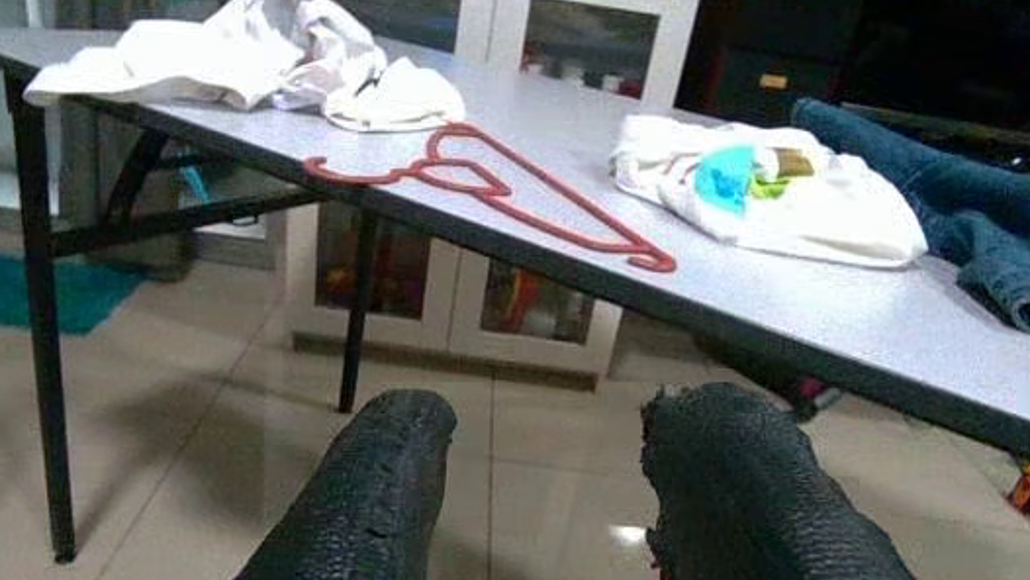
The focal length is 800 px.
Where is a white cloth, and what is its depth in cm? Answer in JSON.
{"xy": [842, 214], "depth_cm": 56.3}
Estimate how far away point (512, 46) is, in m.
1.56
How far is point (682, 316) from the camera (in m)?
0.45
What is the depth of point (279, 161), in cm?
59.8
